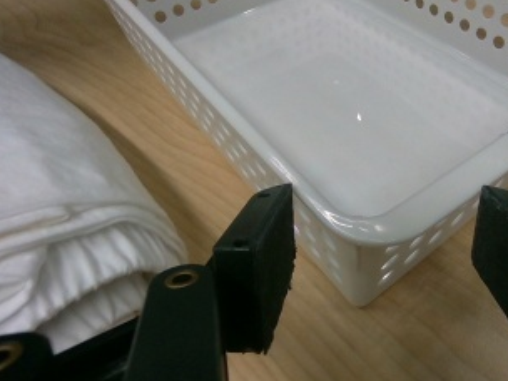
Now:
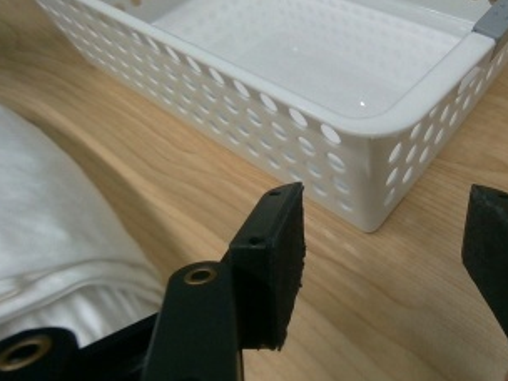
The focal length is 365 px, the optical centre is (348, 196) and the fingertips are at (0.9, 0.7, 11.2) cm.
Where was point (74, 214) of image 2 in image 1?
[108, 165]
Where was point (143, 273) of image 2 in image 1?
[166, 224]
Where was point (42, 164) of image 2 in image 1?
[76, 123]
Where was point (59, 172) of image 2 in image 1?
[90, 132]
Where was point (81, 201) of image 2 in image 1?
[111, 157]
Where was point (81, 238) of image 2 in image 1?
[115, 184]
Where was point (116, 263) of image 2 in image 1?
[145, 210]
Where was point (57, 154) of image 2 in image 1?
[85, 118]
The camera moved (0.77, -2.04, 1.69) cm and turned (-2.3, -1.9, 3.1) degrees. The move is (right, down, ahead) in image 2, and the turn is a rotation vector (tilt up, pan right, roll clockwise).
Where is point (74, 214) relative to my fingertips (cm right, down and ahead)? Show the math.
Match in image 1: (108, 165)
Lens distortion: small
With the camera's turn undone = (108, 165) rotated by (2.3, 1.9, -3.1) degrees = (122, 163)
Disparity in y = 163 - 214 = -51 px
Pixels from centre = 163 - 196 = -33 px
Depth = (focal length * move down - pixels from centre * move ahead) / disparity = (365 * (-2.04) - (-33) * 1.69) / (-51) = (-744.6 - (-55.77)) / (-51) = -688.83 / (-51) = 13.5 cm
Right of the camera ≈ -10.3 cm
Down from the camera ≈ 0.7 cm
Offset = (right, down, depth) - fingertips = (-10.3, 0.7, 13.5) - (0.9, 0.7, 11.2) = (-11.2, 0.0, 2.3) cm
Between the fingers? no
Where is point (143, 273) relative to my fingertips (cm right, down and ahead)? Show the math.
Match in image 1: (166, 224)
Lens distortion: small
With the camera's turn undone = (166, 224) rotated by (2.3, 1.9, -3.1) degrees = (183, 218)
Disparity in y = 218 - 273 = -55 px
Pixels from centre = 218 - 196 = 22 px
Depth = (focal length * move down - pixels from centre * move ahead) / disparity = (365 * (-2.04) - 22 * 1.69) / (-55) = (-744.6 - 37.18) / (-55) = -781.78 / (-55) = 14.2 cm
Right of the camera = (x - centre x) * depth / focal length = (143 - 348) * 14.2 / 365 = -8.0 cm
Down from the camera = (y - centre y) * depth / focal length = (273 - 196) * 14.2 / 365 = 3.0 cm
Offset = (right, down, depth) - fingertips = (-8.0, 3.0, 14.2) - (0.9, 0.7, 11.2) = (-8.9, 2.3, 3.0) cm
Between the fingers? no
